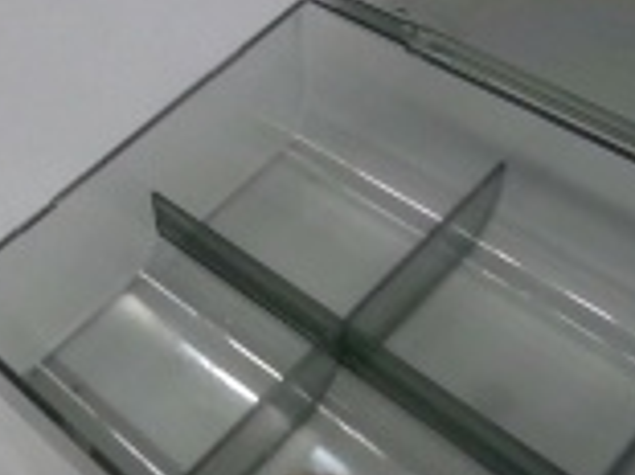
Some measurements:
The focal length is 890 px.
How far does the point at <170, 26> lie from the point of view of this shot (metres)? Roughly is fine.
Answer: 0.30
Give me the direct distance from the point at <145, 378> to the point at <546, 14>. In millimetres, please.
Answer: 170
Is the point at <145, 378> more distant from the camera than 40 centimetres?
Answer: Nope
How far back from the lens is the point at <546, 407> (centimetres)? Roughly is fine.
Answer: 21
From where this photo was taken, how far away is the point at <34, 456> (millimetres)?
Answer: 203
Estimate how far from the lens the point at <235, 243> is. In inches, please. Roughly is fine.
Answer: 9
